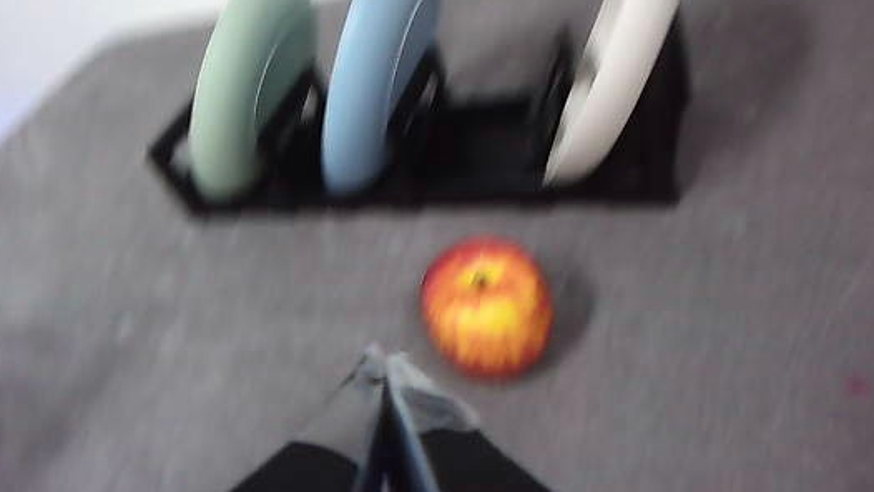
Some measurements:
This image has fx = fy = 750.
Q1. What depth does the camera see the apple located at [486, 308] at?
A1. 37.9cm.

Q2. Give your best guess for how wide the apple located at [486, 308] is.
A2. 6.9cm.

